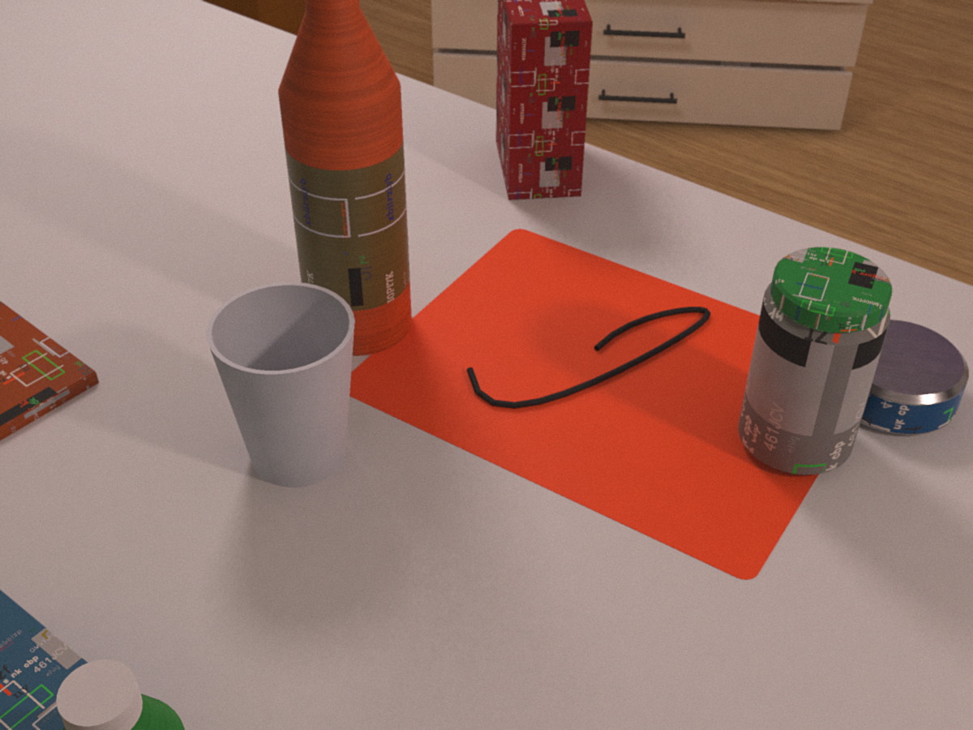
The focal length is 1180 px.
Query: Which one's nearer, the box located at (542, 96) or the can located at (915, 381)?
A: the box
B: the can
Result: B: the can
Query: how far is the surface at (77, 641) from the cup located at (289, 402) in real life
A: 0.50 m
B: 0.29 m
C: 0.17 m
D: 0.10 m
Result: C: 0.17 m
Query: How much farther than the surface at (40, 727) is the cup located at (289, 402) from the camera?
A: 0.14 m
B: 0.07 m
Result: A: 0.14 m
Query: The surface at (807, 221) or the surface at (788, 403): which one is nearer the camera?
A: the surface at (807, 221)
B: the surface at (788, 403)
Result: B: the surface at (788, 403)
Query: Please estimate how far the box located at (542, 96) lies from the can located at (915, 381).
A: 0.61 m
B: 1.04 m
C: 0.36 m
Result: C: 0.36 m
